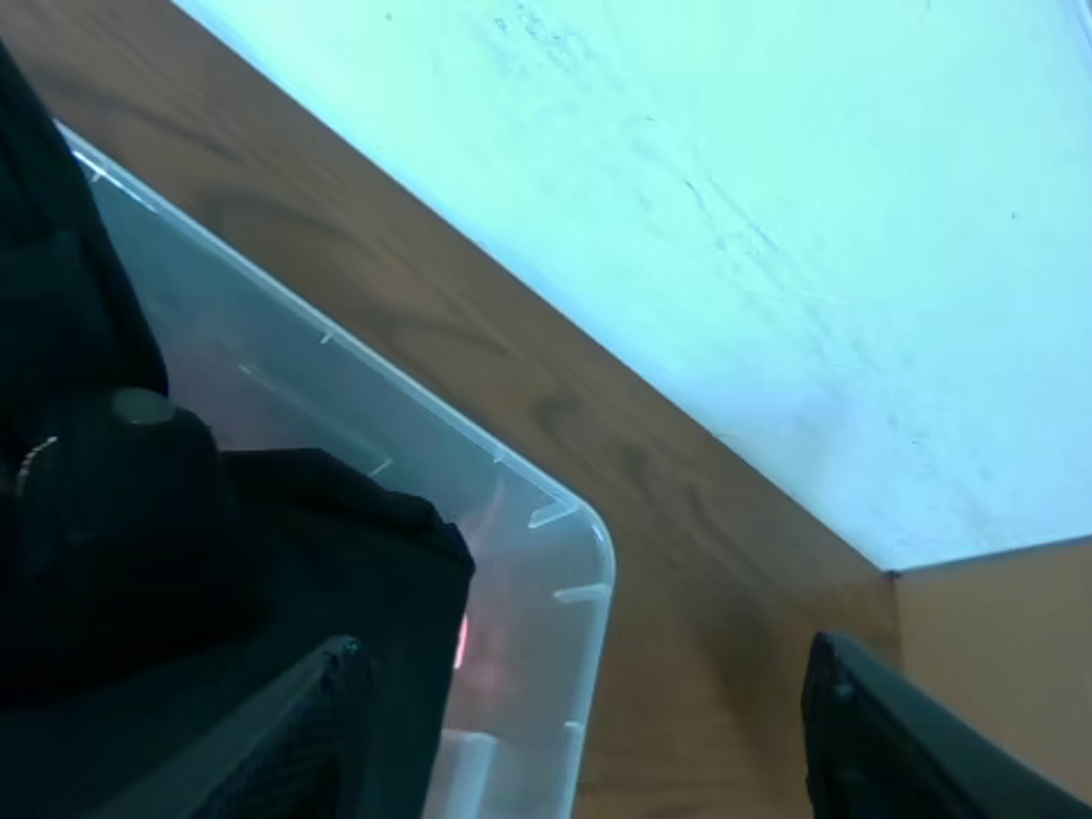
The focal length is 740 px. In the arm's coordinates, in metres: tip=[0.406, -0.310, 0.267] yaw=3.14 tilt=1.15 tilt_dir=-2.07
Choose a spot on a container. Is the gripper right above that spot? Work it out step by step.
Container: at (280, 378)
Going straight down, the gripper lands at: (3, 739)
Gap right in the image ≈ 0.027 m
Gap up in the image ≈ 0.120 m
Image right, in the arm's axes = (cos(yaw), sin(yaw)) = (cos(3.14), sin(3.14)) = (-1.000, 0.002)
Image up, in the arm's axes = (-sin(yaw), cos(yaw)) = (-0.002, -1.000)
Move = gap right × image right + gap up × image up = 0.027 × (-1.000, 0.002) + 0.120 × (-0.002, -1.000) = (-0.027, -0.120) m
Target = tip + move = (0.406, -0.310) + (-0.027, -0.120) = (0.379, -0.430) m
Distance to move = √((-0.027)² + (-0.120)²) = 0.123 m
Lined up (within 0.02 m)? 0.123 ≥ 0.02, so no
